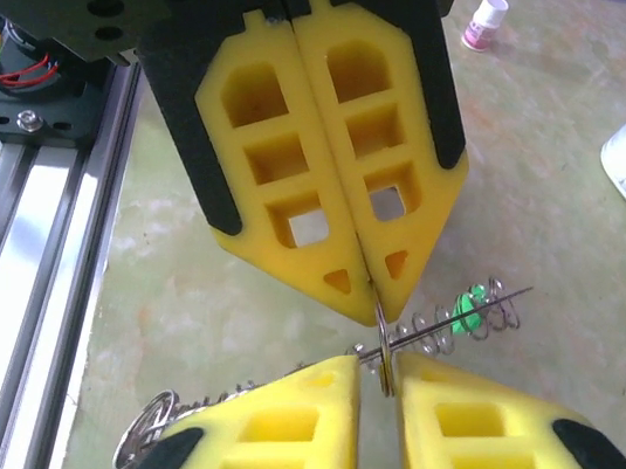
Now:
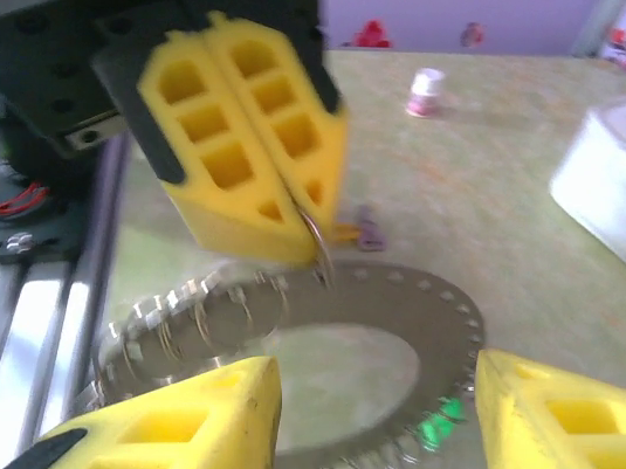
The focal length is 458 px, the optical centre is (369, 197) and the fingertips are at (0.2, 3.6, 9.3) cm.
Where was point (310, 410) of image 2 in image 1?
[317, 348]
